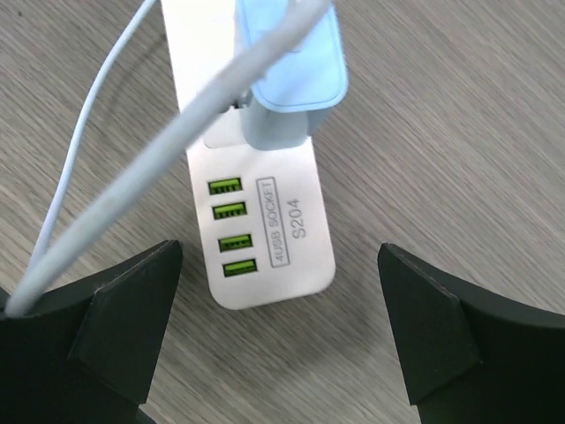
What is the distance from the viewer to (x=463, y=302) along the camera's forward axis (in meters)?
0.09

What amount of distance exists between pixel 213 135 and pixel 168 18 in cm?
4.9

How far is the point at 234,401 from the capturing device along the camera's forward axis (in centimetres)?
15.2

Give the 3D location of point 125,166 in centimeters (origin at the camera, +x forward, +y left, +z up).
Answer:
(15.4, 7.1, 2.0)

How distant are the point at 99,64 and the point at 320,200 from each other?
0.390 feet

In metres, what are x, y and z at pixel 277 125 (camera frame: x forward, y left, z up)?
(0.105, 0.002, 0.026)

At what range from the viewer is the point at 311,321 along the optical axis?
0.16 metres

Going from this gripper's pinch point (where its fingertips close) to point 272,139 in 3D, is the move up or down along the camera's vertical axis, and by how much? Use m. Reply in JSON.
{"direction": "up", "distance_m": 0.043}

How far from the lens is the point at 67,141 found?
5.96 inches

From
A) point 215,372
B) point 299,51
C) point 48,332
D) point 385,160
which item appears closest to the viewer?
point 48,332

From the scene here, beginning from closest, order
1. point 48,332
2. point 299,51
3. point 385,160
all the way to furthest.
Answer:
1. point 48,332
2. point 299,51
3. point 385,160

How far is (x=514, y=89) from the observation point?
7.35 inches

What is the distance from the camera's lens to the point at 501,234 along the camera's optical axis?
0.583 feet

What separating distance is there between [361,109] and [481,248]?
9.4cm

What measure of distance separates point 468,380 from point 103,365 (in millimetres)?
90

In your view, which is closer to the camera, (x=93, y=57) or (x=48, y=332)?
(x=48, y=332)

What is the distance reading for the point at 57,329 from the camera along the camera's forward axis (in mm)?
71

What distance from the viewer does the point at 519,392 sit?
2.51 inches

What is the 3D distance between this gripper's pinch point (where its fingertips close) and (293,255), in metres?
0.02

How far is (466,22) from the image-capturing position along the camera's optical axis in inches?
7.32

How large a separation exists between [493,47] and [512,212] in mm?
91

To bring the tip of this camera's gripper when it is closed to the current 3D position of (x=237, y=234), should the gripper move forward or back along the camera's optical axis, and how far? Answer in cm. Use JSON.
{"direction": "back", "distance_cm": 2.1}

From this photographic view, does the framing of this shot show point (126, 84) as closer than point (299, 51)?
No

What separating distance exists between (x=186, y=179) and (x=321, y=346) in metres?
0.10

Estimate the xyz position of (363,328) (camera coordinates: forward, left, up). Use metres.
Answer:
(0.163, -0.038, -0.055)

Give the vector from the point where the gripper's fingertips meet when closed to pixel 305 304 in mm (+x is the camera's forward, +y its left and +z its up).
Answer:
(11, -13, -25)

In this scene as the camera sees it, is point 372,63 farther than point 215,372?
Yes
